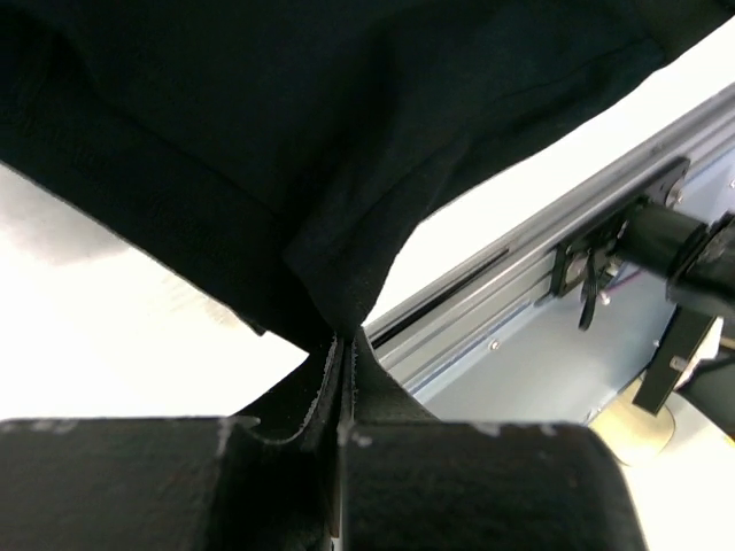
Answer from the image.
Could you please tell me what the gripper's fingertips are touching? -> The black fabric
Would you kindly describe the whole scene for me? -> A dark gripper at the bottom of the view is closed on a piece of black fabric over a bright white surface. To the right, a silver metal frame runs diagonally, with black mechanical parts beyond it. A round cream-coloured object is partly visible at the lower right.
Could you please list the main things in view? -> Black cloth, dark gripper, white surface, metal frame, black mechanical parts
Estimate the real-world distance between the point at (287,139) and the spot at (686,448). Measure in meters. Digits only. -> 2.603
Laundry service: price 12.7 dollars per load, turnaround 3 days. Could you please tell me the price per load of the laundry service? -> 12.7 dollars
Would you say the point at (287,139) sits under 0.4 metres away from the camera? -> yes
